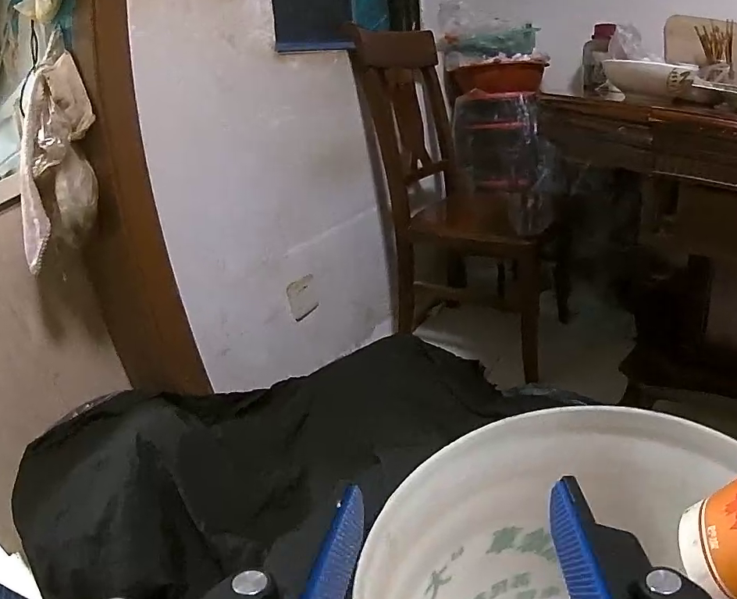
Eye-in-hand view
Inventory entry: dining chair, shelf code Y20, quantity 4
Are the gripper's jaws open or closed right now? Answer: Open
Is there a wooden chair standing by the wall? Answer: Yes, a wooden chair stands by the wall.
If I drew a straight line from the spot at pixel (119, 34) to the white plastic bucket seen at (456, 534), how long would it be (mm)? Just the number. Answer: 828
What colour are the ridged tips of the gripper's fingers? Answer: Blue
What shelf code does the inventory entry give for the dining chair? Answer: Y20
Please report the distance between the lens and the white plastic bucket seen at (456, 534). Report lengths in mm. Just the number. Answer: 264
